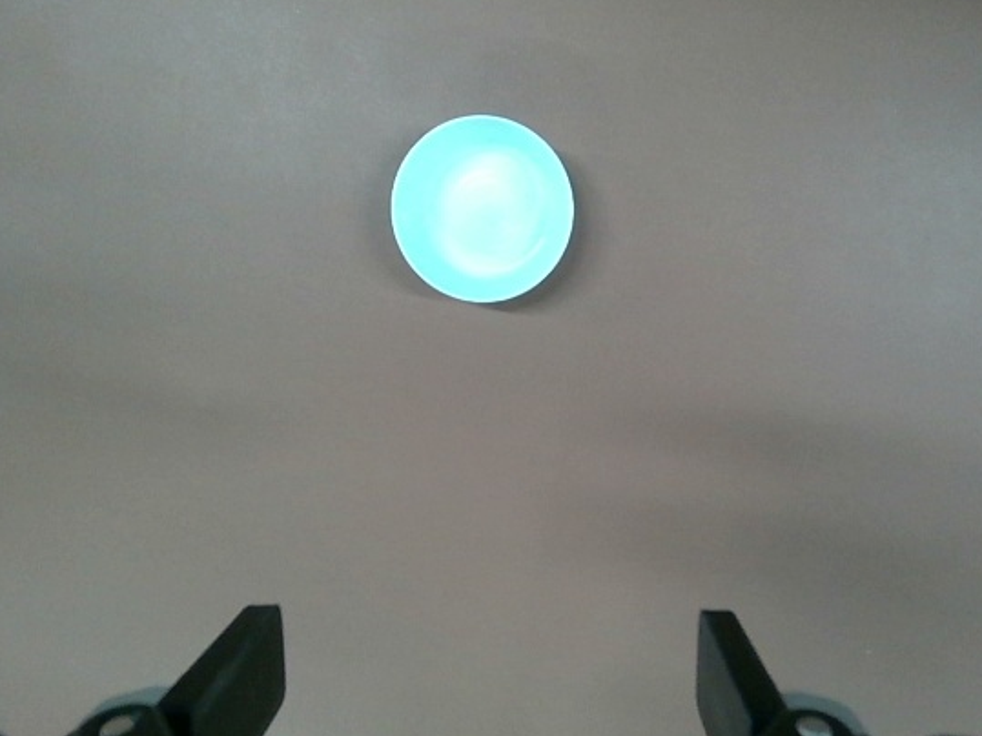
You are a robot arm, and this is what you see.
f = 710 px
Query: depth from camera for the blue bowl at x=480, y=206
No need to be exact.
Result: 50 centimetres.
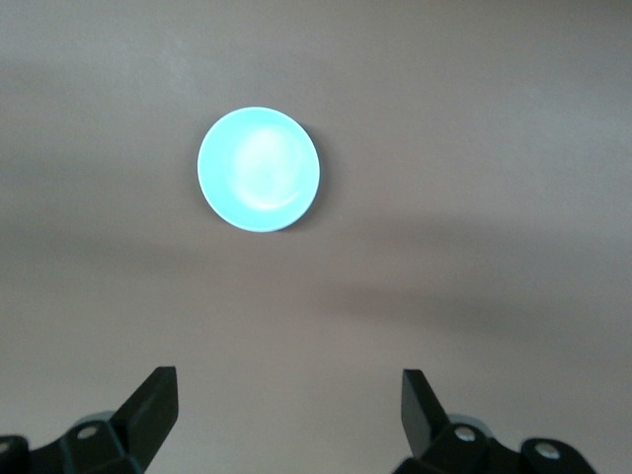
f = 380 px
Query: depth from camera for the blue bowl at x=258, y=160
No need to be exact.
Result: 41 centimetres.
